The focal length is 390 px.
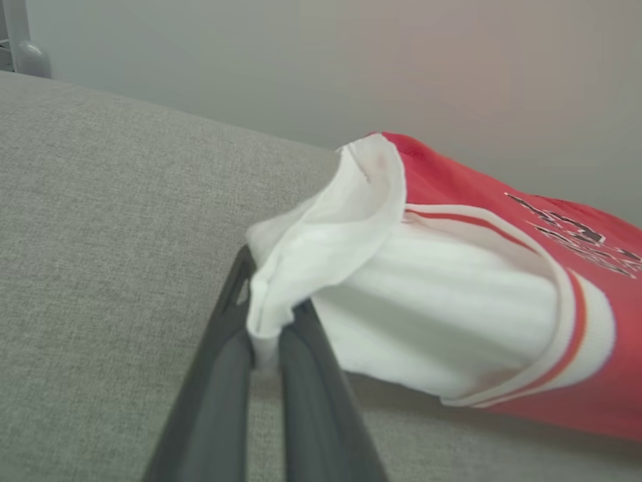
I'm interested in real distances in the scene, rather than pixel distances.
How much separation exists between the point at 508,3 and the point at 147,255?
0.431m

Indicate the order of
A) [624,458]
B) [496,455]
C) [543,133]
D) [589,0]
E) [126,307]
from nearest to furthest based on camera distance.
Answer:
[126,307] → [496,455] → [624,458] → [589,0] → [543,133]

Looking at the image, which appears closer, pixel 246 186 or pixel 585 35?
pixel 246 186

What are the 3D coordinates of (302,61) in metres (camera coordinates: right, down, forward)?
(-0.021, -0.209, 0.442)

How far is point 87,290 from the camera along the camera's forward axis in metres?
0.145

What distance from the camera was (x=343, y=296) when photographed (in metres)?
0.111

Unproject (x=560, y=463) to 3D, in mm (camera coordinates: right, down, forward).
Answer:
(103, 97, 185)

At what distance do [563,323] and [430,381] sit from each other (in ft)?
0.131

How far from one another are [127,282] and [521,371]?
0.475 feet

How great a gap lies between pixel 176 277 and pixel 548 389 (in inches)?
5.52

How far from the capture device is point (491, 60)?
44.8cm

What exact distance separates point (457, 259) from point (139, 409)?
0.377 ft

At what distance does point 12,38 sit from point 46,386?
0.516m

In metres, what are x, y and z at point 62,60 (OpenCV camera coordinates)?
(-0.330, -0.235, 0.433)

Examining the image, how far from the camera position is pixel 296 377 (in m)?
0.069

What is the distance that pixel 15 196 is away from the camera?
0.159m

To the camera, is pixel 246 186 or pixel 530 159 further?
pixel 530 159

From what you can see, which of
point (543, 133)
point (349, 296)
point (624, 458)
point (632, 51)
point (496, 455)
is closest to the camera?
point (349, 296)

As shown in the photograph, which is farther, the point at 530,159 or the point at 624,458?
the point at 530,159

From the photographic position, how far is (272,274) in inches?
3.24

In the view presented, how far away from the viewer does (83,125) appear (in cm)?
21.2

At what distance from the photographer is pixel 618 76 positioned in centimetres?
46.5

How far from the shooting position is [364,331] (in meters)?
0.116
